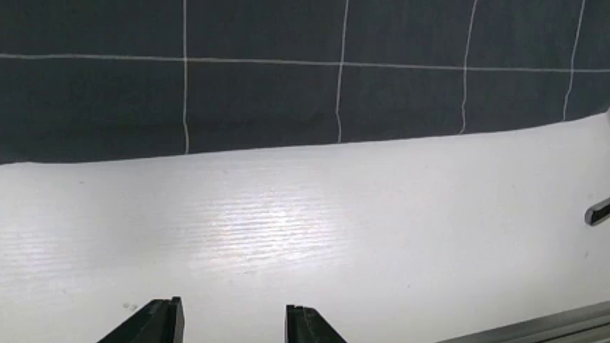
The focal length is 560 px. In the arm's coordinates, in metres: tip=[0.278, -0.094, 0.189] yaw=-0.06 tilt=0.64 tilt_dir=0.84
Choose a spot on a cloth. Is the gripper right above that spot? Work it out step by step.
Cloth: at (59, 35)
Spot straight below the gripper: (103, 167)
Gap right in the image ≈ -0.016 m
Gap up in the image ≈ 0.067 m
Image right, in the arm's axes = (cos(yaw), sin(yaw)) = (cos(-0.06), sin(-0.06)) = (0.998, -0.060)
Image up, in the arm's axes = (-sin(yaw), cos(yaw)) = (0.060, 0.998)
Move = gap right × image right + gap up × image up = -0.016 × (0.998, -0.060) + 0.067 × (0.060, 0.998) = (-0.012, 0.068) m
Goal = tip + move = (0.278, -0.094) + (-0.012, 0.068) = (0.266, -0.026) m
Distance to move = √((-0.012)² + 0.068²) = 0.069 m
Lined up (within 0.02 m)? 0.069 ≥ 0.02, so no
